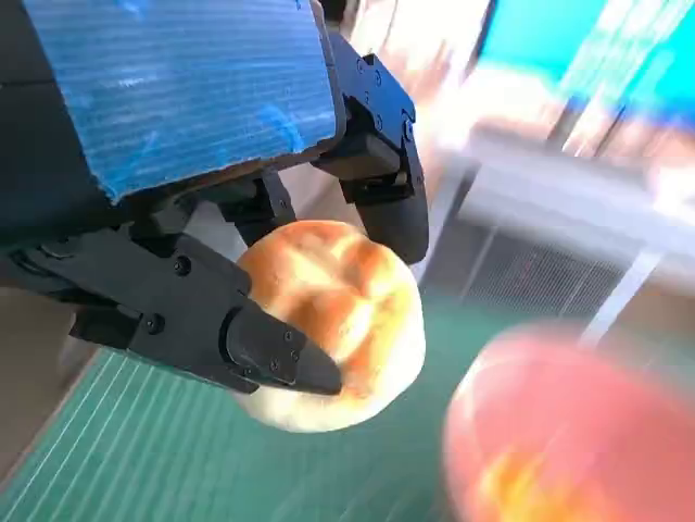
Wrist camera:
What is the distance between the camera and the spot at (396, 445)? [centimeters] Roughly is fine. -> 30
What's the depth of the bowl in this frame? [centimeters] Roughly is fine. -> 29
